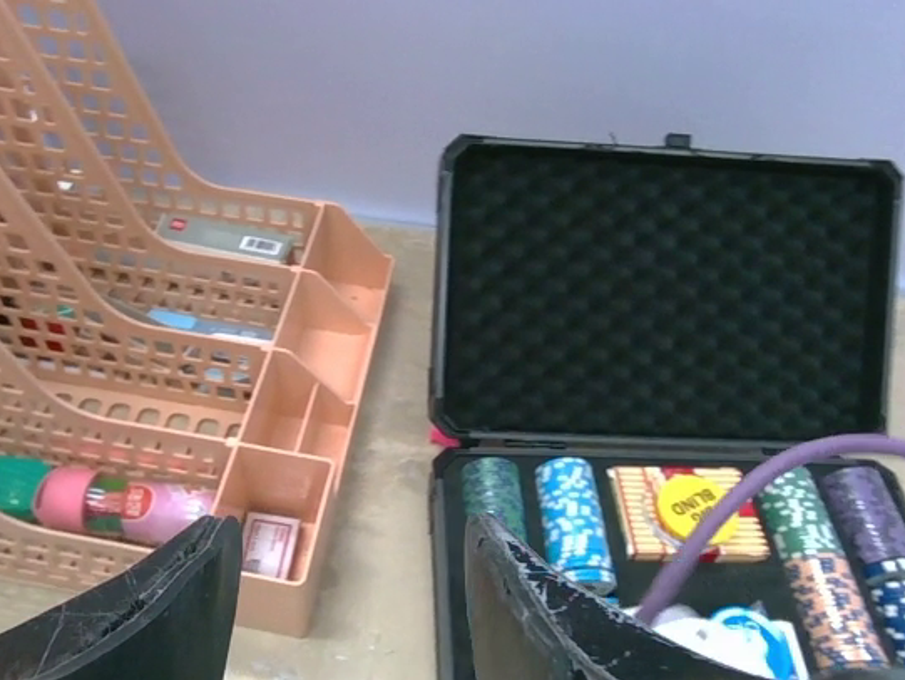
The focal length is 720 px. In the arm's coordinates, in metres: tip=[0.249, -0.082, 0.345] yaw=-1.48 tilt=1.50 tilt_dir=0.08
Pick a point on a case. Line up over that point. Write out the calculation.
Case: at (666, 305)
Going straight down, the gripper lands: below the picture
Offset right in the picture ≈ 0.228 m
Offset up in the picture ≈ 0.312 m
Picture right, in the arm's axes = (cos(yaw), sin(yaw)) = (cos(-1.48), sin(-1.48)) = (0.091, -0.996)
Picture up, in the arm's axes = (-sin(yaw), cos(yaw)) = (0.996, 0.091)
Move = offset right × picture right + offset up × picture up = 0.228 × (0.091, -0.996) + 0.312 × (0.996, 0.091) = (0.331, -0.199) m
Target = tip + move = (0.249, -0.082) + (0.331, -0.199) = (0.580, -0.281) m
Length of the move = √(0.331² + (-0.199)²) = 0.386 m
Lined up before moving (within 0.02 m)? 0.386 ≥ 0.02, so no
